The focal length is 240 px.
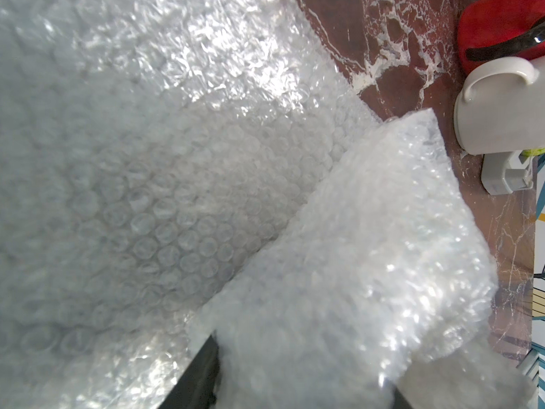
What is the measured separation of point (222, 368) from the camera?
0.080 meters

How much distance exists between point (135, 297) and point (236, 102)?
10.6cm

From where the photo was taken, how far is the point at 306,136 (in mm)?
159

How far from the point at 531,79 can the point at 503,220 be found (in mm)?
262

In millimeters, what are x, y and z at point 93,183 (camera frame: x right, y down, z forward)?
(-76, -8, 103)

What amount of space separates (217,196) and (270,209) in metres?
0.034

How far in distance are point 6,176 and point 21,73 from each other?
36 mm

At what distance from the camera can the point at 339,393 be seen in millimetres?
62

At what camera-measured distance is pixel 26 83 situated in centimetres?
9.2

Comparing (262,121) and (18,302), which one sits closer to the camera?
(18,302)

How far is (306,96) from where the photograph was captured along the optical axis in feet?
0.519

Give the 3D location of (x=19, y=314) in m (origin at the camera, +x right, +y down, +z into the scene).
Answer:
(-0.097, 0.040, 0.094)

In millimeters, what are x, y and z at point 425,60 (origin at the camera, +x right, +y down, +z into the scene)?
(160, -141, 239)

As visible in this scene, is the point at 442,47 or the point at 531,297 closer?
the point at 442,47

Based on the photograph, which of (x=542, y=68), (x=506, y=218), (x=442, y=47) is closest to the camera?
(x=542, y=68)

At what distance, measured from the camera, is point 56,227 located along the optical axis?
0.098 metres

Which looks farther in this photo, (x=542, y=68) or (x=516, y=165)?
(x=516, y=165)

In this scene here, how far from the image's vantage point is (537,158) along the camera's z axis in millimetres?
492

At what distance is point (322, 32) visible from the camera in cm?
16.7

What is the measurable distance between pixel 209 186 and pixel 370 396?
105mm

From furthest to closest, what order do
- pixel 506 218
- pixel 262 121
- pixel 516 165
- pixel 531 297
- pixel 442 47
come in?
pixel 531 297 → pixel 506 218 → pixel 516 165 → pixel 442 47 → pixel 262 121

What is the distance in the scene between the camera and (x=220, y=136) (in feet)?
0.422

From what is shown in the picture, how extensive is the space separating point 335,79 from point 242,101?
0.083m
